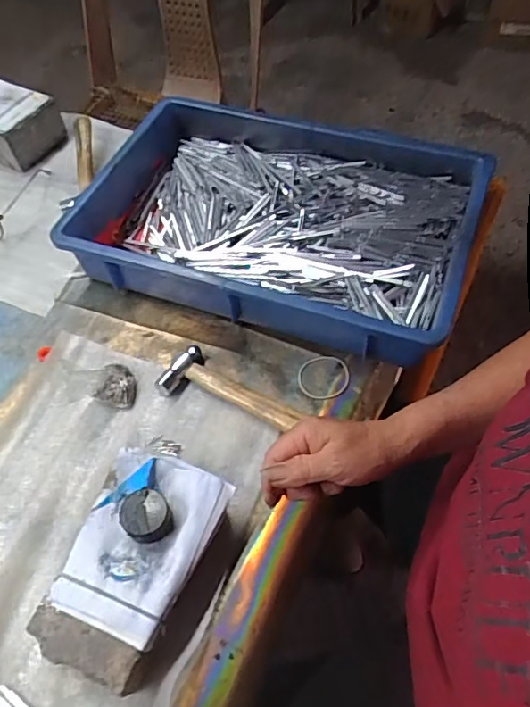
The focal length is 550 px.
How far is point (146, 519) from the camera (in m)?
0.430
